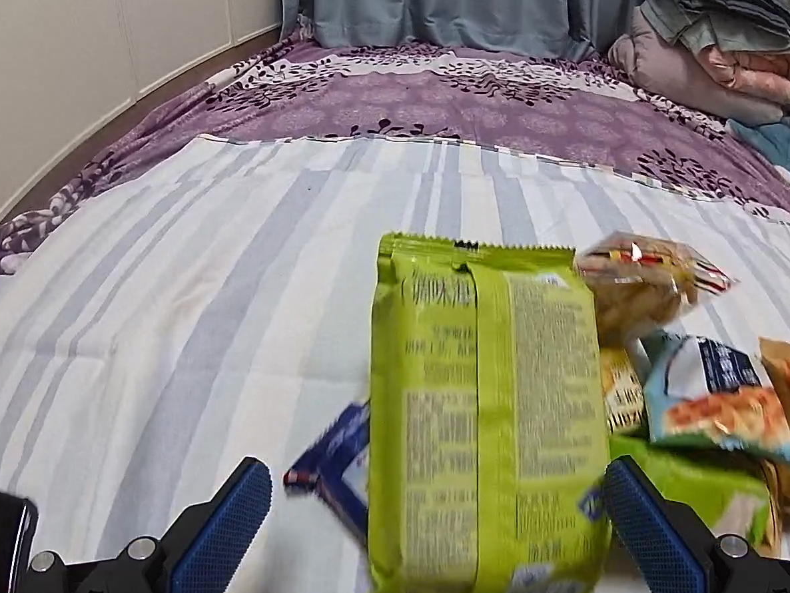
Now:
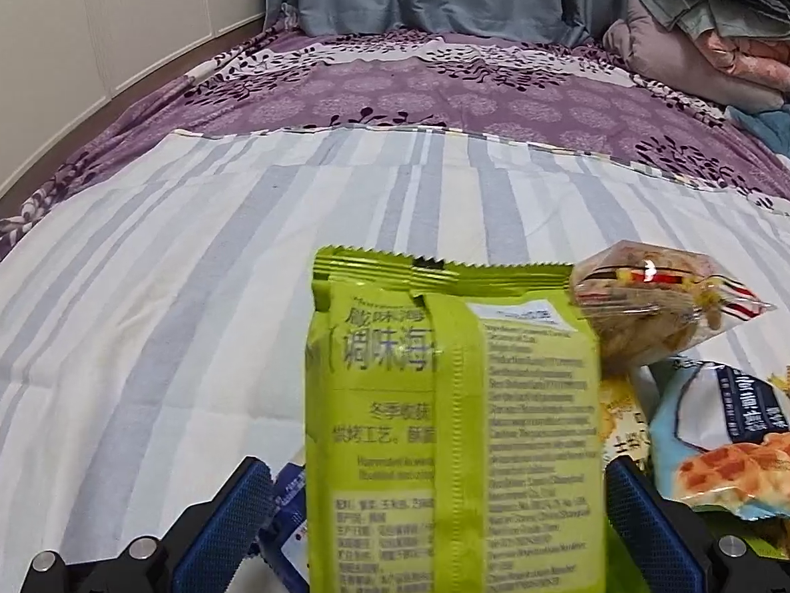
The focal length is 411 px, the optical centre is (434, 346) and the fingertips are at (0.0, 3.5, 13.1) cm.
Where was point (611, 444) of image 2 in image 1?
[612, 397]
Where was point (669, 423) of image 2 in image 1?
[660, 384]
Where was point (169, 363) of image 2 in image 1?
[224, 334]
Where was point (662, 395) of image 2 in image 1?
[653, 364]
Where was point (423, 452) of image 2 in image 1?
[469, 389]
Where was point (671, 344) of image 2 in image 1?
[657, 317]
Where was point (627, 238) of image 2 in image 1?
[620, 230]
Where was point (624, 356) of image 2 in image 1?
[620, 330]
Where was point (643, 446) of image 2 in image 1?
[638, 402]
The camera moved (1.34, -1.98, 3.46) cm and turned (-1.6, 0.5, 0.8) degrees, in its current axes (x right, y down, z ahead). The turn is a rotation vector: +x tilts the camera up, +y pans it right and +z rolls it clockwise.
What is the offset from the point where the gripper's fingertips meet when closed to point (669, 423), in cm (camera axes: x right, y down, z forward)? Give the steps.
Match in image 1: (660, 384)
Lens distortion: too large to triangulate
Depth ≈ 14.0 cm
Right of the camera ≈ 9.2 cm
Down from the camera ≈ 3.0 cm
Offset = (right, down, depth) - fingertips = (9.2, 3.0, 14.0) - (0.0, 3.5, 13.1) = (9.2, -0.5, 0.9) cm
If I closed now, would that point be between the fingertips? no
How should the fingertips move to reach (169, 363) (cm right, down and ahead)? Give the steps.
Match in image 1: (224, 334)
Lens distortion: too large to triangulate
Depth ≈ 18.1 cm
Right of the camera ≈ -13.7 cm
Down from the camera ≈ 0.9 cm
Offset = (right, down, depth) - fingertips = (-13.7, 0.9, 18.1) - (0.0, 3.5, 13.1) = (-13.7, -2.6, 5.0) cm
If I closed now, would that point be between the fingertips? no
